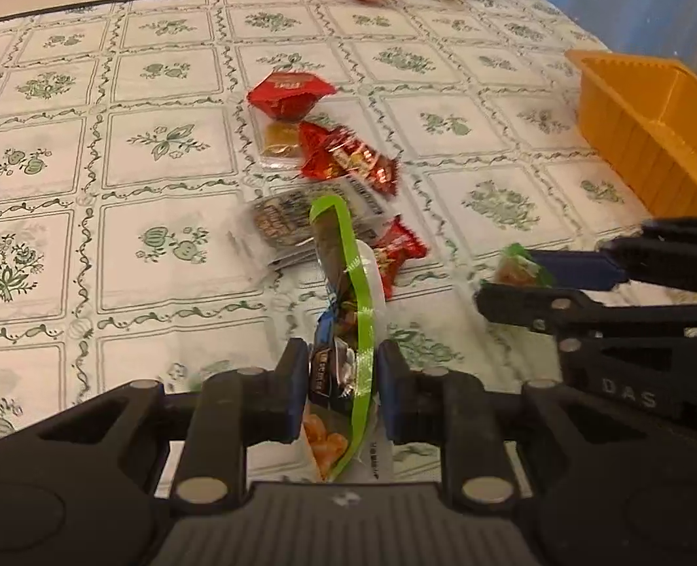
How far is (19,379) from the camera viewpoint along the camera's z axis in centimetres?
18.8

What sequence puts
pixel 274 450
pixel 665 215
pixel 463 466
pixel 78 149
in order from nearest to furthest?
1. pixel 463 466
2. pixel 274 450
3. pixel 78 149
4. pixel 665 215

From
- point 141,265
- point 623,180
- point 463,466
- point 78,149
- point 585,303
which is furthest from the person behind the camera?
point 623,180

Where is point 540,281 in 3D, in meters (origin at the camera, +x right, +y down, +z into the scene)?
(0.092, 0.000, 0.223)

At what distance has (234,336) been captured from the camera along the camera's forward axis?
0.740 ft

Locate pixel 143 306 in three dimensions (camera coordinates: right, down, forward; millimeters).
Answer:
(-100, 13, 225)

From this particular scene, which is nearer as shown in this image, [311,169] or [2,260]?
[2,260]

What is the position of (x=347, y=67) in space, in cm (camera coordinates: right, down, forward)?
(0.0, -17.9, 37.8)

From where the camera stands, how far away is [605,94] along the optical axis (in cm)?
31.7

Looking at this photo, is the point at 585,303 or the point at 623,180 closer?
the point at 585,303

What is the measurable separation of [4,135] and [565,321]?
36.1 centimetres

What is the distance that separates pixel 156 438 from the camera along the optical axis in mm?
88

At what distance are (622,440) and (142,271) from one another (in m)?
0.226

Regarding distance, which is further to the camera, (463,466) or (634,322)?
(634,322)

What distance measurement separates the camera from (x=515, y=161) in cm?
34.1

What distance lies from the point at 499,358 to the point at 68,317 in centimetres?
21.6

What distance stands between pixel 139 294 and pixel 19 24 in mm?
382

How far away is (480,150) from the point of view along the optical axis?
0.342m

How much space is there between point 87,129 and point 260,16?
0.226 metres

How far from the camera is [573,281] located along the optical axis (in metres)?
0.213

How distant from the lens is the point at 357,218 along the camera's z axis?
25.3 cm

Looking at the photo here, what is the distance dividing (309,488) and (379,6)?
525 millimetres

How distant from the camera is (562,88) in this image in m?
0.428
